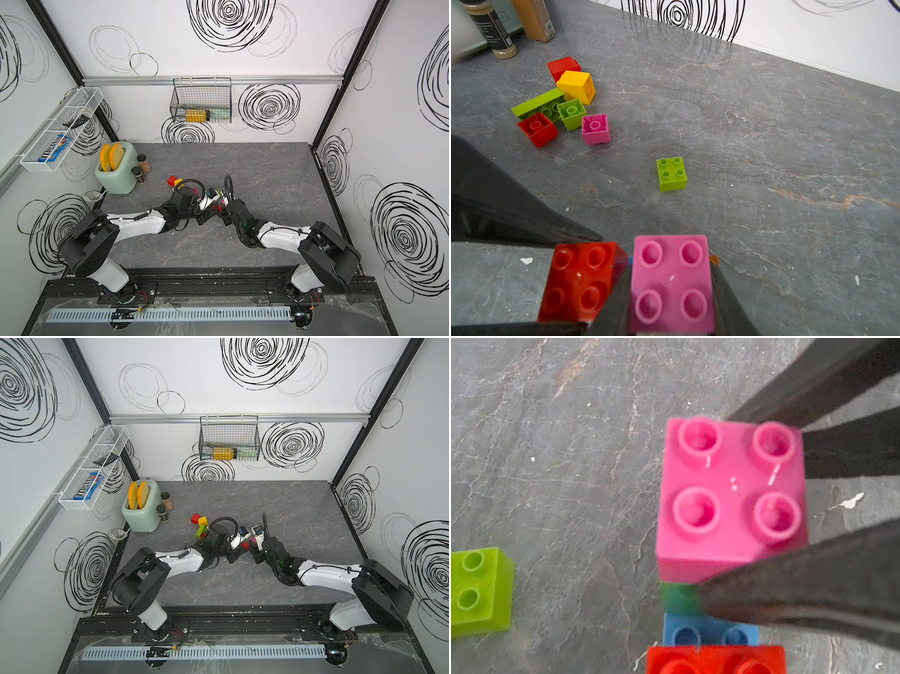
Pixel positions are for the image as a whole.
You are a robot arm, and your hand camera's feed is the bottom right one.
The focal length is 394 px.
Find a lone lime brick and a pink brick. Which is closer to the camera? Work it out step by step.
Lone lime brick: at (461, 593), depth ≈ 16.7 cm
Pink brick: at (731, 490), depth ≈ 8.5 cm
Compare the depths: 8.5 < 16.7
Closer: pink brick
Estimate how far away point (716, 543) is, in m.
0.081
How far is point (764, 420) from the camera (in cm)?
9.1
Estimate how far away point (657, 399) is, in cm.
25.0
